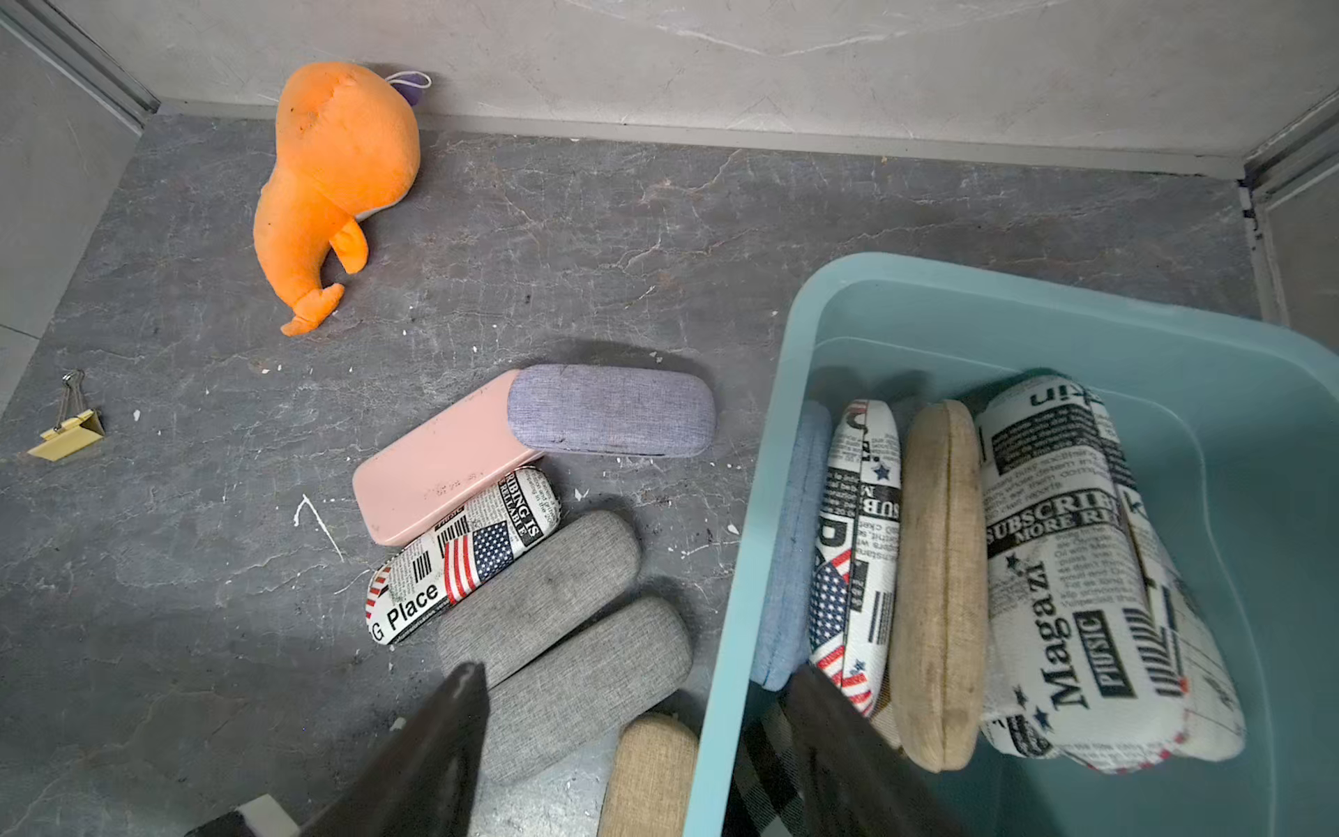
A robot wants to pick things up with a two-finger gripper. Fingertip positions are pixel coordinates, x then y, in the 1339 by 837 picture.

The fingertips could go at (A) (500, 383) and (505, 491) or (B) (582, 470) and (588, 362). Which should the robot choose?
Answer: B

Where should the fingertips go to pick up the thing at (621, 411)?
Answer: [[616, 472], [618, 363]]

